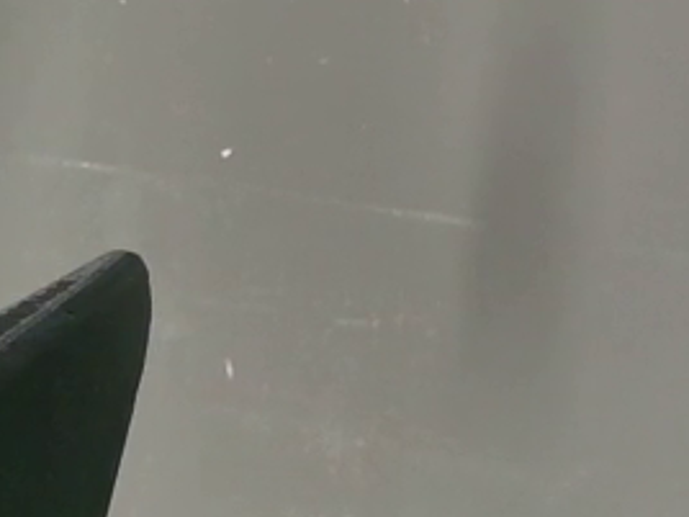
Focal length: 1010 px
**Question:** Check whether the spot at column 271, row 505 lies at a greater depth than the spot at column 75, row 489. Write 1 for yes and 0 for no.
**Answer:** 1

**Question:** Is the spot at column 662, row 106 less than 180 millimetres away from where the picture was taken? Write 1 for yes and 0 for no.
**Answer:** 0

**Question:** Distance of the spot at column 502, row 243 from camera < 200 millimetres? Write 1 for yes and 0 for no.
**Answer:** 0

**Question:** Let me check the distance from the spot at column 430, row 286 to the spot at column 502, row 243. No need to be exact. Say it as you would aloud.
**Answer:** twenty-seven millimetres

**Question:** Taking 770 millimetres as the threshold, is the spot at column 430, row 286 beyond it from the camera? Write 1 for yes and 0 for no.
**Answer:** 0

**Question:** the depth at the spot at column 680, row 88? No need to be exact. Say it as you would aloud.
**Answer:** three hundred nine millimetres

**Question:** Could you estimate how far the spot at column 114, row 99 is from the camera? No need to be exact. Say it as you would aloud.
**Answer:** three hundred fifty-five millimetres

